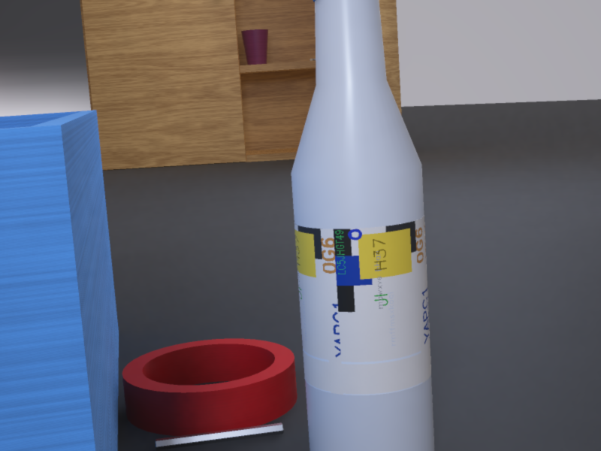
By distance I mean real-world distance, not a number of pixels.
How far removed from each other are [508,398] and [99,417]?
252 mm

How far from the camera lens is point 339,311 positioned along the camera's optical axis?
390mm

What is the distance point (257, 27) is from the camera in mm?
2346

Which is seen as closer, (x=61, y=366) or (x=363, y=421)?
(x=61, y=366)

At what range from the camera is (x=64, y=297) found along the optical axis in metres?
0.275

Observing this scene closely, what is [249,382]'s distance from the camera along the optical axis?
18.50 inches

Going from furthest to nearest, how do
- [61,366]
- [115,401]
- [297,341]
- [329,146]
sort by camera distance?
[297,341] > [115,401] > [329,146] > [61,366]

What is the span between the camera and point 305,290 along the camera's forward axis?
40.3cm

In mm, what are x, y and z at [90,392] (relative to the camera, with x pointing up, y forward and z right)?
(-54, 286, -68)

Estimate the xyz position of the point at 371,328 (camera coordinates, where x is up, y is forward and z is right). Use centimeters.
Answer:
(-4.5, 38.9, 3.1)

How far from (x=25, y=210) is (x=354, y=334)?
170 mm

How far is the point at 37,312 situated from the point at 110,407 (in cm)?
15.3

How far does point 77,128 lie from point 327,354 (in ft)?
0.479

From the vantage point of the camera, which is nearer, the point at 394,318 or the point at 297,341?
the point at 394,318

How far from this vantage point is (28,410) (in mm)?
278

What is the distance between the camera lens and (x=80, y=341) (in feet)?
0.911

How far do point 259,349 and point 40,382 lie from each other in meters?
0.265

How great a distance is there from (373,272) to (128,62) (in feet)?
6.338

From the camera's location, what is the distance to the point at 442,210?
47.41 inches

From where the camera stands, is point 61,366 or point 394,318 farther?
point 394,318

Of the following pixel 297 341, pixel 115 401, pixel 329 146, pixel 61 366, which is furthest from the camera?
pixel 297 341

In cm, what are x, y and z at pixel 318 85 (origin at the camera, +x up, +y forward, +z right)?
(6.3, 39.7, 0.8)

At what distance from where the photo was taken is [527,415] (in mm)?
463
